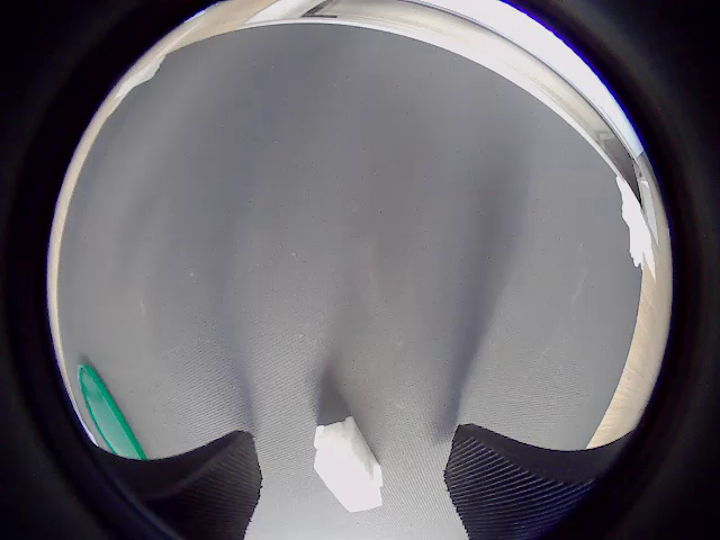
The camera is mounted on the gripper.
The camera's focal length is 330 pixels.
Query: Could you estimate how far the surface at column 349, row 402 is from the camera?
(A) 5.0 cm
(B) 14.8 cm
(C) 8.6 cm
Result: (C)
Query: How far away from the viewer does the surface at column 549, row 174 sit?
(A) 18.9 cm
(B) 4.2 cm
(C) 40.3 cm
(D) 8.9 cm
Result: (D)
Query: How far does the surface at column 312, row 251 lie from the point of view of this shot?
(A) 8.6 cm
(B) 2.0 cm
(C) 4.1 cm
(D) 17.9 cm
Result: (A)
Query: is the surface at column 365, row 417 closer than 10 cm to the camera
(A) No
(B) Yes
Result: (B)
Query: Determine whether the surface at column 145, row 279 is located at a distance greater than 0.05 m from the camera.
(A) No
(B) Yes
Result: (B)
